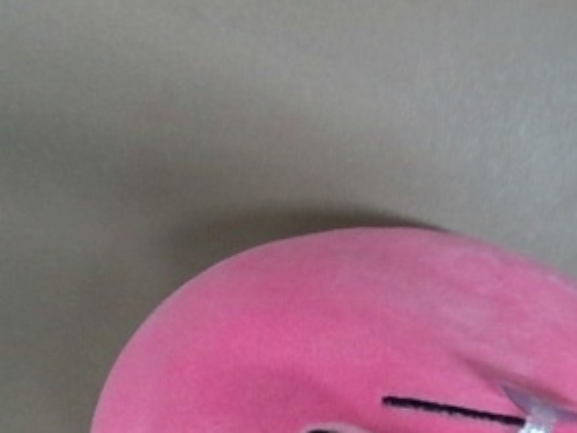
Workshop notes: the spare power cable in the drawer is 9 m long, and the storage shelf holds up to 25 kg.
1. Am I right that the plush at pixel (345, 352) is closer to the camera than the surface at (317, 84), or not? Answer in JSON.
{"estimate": true}
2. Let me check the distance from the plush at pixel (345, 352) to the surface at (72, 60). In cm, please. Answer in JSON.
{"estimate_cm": 15.9}
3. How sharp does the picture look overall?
It is rather soft and slightly grainy, without much fine detail.
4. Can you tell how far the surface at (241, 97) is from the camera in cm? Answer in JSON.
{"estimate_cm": 28.6}
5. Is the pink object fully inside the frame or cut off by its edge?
Cut off by the edge
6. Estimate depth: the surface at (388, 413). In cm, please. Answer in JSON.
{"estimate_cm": 17.7}
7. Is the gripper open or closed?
Can't tell from this photo
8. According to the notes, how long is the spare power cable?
9 m
